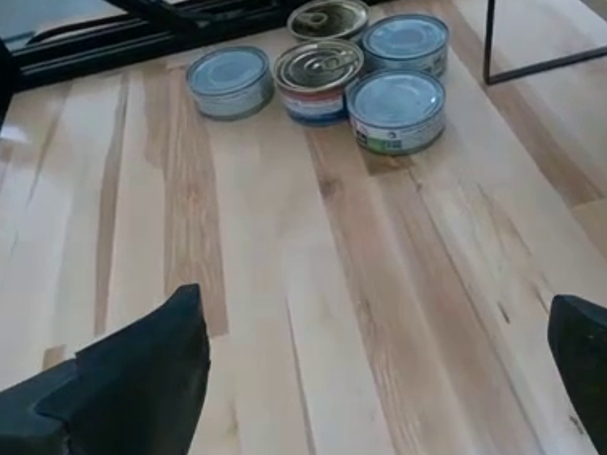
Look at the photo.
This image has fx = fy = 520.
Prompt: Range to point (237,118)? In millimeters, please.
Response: 530 mm

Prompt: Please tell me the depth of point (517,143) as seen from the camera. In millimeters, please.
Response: 435 mm

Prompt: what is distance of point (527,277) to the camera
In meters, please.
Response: 0.347 m

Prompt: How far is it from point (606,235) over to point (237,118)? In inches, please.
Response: 13.8 in

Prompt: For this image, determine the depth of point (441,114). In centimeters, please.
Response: 44.7 cm

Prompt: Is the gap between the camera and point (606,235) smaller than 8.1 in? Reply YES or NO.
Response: NO

